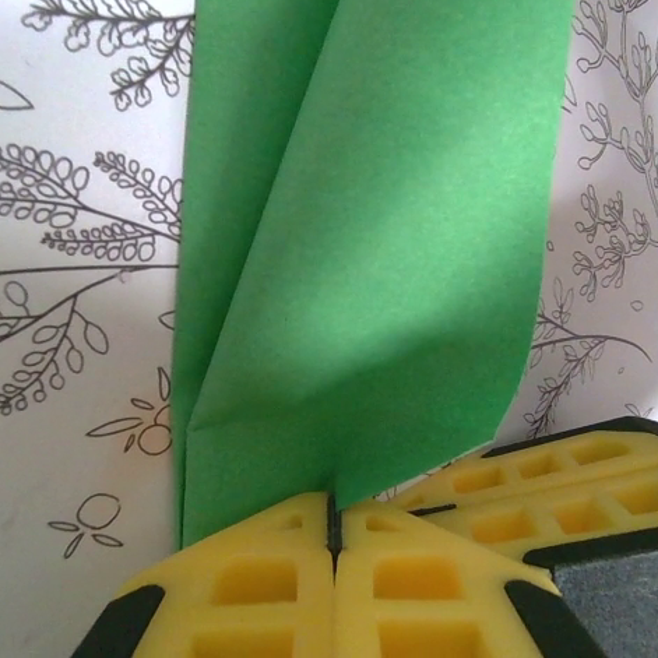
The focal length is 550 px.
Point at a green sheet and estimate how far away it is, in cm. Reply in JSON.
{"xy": [372, 127], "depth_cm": 6.9}
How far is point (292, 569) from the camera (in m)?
0.069
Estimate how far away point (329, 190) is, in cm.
7.3
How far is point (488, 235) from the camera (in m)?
0.072
